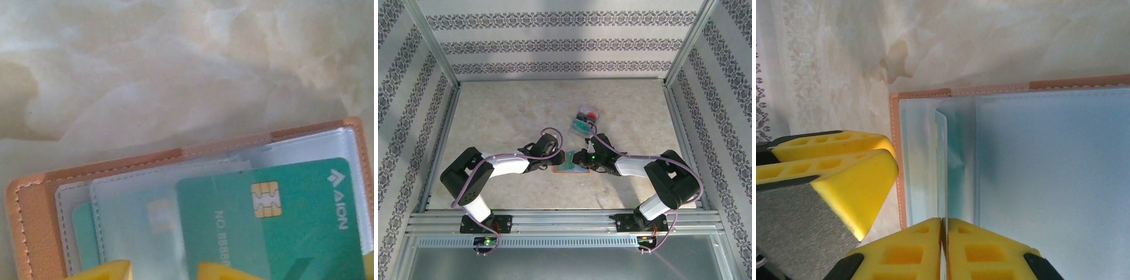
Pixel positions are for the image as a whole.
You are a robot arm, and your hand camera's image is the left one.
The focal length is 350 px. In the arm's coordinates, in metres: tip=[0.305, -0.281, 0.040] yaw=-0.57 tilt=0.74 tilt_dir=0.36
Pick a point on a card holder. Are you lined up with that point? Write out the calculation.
Card holder: pixel (35, 228)
Spot straight below the gripper: (139, 267)
Gap right in the picture ≈ -0.031 m
Gap up in the picture ≈ 0.012 m
Picture right, in the arm's axes = (cos(yaw), sin(yaw)) = (cos(-0.57), sin(-0.57)) = (0.842, -0.540)
Picture up, in the arm's axes = (-sin(yaw), cos(yaw)) = (0.540, 0.842)
Move = gap right × picture right + gap up × picture up = -0.031 × (0.842, -0.540) + 0.012 × (0.540, 0.842) = (-0.020, 0.027) m
New position = tip + move = (0.305, -0.281) + (-0.020, 0.027) = (0.285, -0.254) m
Length of the move = √((-0.020)² + 0.027²) = 0.034 m
Lined up (within 0.02 m)? 0.034 ≥ 0.02, so no
